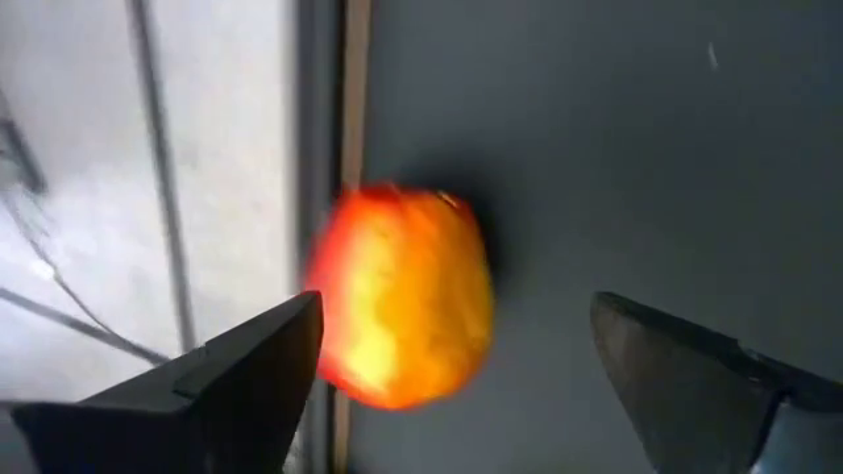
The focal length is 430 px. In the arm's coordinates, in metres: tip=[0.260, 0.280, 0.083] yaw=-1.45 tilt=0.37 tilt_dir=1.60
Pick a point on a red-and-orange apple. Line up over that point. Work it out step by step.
Red-and-orange apple: pixel (401, 296)
Spot straight below the gripper: (519, 229)
Offset right in the image ~ -0.026 m
Offset up in the image ~ -0.007 m
Image right, in the arm's axes = (cos(yaw), sin(yaw)) = (cos(-1.45), sin(-1.45)) = (0.121, -0.993)
Image up, in the arm's axes = (-sin(yaw), cos(yaw)) = (0.993, 0.121)
Move = offset right * image right + offset up * image up = -0.026 * (0.121, -0.993) + (-0.007) * (0.993, 0.121) = (-0.010, 0.025) m
Goal = tip + move = (0.260, 0.280) + (-0.010, 0.025) = (0.250, 0.305) m
Distance to move = sqrt((-0.010)**2 + 0.025**2) = 0.027 m
Lined up before moving (within 0.02 m)? 0.027 >= 0.02, so no
